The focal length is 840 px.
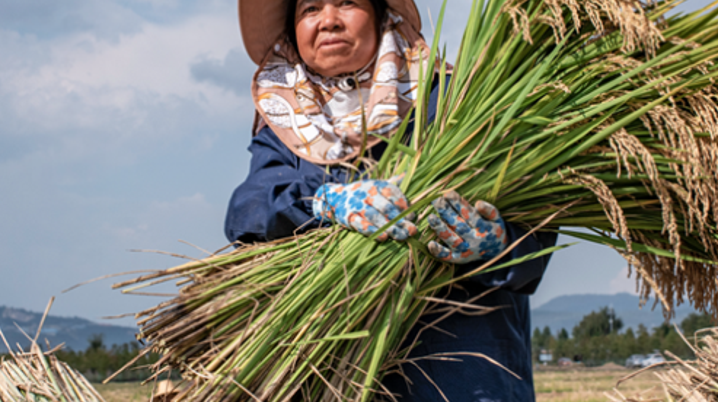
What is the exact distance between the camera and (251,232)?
1.86m

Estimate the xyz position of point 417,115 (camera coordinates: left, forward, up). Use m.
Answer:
(-0.12, 1.78, 0.18)

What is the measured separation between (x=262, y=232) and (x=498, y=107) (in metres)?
0.57

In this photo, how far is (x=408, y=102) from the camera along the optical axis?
199cm

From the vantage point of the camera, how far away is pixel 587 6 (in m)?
1.74

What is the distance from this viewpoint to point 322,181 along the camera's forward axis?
1.91 meters

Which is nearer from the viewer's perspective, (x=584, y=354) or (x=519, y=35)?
(x=519, y=35)

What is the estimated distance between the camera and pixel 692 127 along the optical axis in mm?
1698

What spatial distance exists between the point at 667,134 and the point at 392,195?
58 cm

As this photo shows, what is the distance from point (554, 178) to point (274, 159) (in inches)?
26.2

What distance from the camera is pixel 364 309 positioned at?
167cm

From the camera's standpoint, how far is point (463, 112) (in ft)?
5.90

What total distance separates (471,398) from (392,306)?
0.31 m

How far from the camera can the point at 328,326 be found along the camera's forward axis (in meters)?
1.67

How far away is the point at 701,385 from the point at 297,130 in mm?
1029

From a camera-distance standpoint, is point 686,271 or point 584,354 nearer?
point 686,271

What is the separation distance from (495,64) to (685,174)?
44 cm

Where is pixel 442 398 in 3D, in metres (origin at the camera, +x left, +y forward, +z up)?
(-0.18, 1.86, -0.44)

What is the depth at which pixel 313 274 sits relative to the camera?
1690mm

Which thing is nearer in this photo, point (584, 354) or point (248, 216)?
point (248, 216)

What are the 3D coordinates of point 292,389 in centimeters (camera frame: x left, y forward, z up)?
(14, 167, -38)
